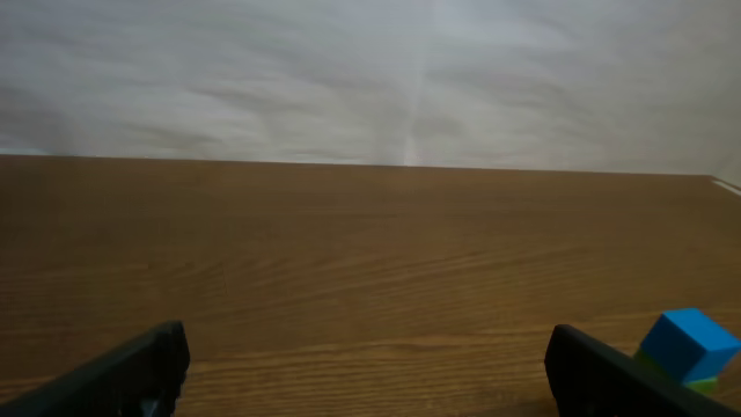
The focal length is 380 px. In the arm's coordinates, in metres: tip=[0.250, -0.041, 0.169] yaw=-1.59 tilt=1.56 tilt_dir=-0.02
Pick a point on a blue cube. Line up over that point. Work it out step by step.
Blue cube: at (688, 343)
Where the gripper would land: below the image
Error right in the image: about 0.228 m
Error up in the image: about 0.126 m
Image right, in the arm's axes = (cos(yaw), sin(yaw)) = (cos(-1.59), sin(-1.59)) = (-0.019, -1.000)
Image up, in the arm's axes = (-sin(yaw), cos(yaw)) = (1.000, -0.019)
Move = error right * image right + error up * image up = 0.228 * (-0.019, -1.000) + 0.126 * (1.000, -0.019) = (0.122, -0.230) m
Target = tip + move = (0.250, -0.041) + (0.122, -0.230) = (0.372, -0.271) m
Length of the move = sqrt(0.122^2 + (-0.230)^2) = 0.260 m
Lined up already (within 0.02 m)? 0.260 >= 0.02, so no
